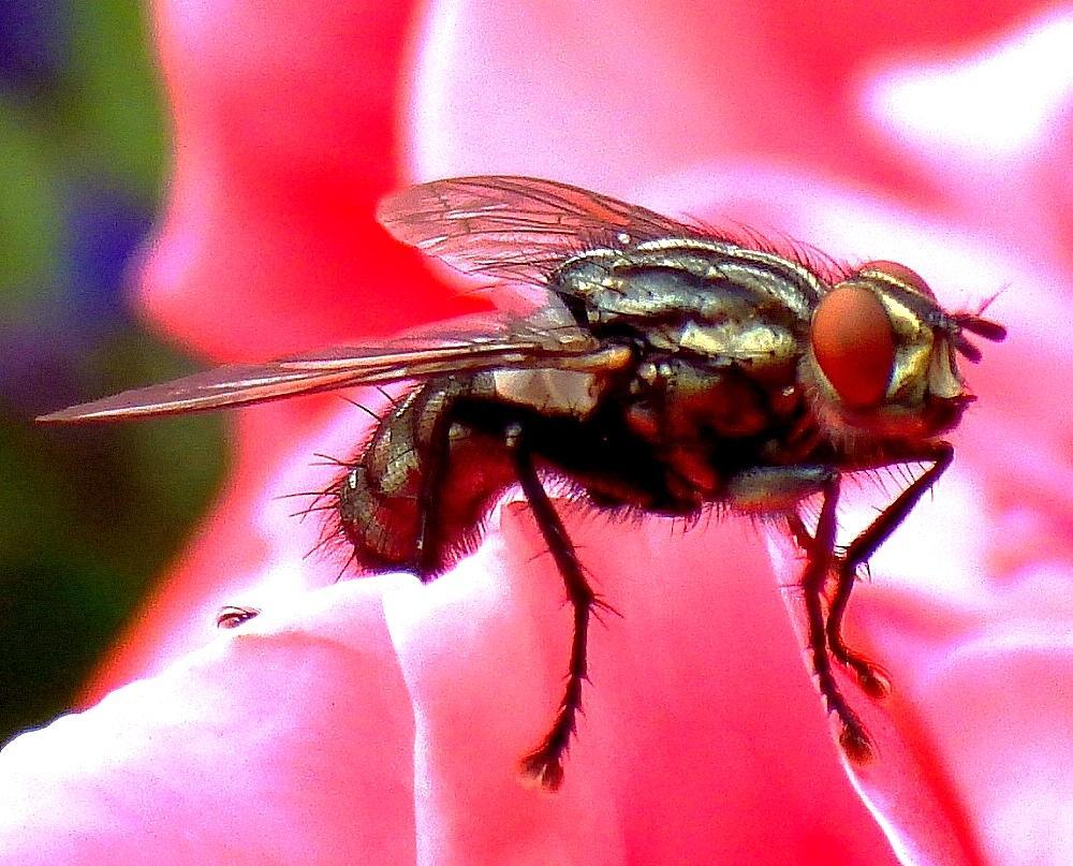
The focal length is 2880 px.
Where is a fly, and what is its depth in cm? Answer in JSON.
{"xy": [628, 401], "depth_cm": 4.5}
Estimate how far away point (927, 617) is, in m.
0.043
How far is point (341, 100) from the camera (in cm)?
5.7
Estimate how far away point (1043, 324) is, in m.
0.048
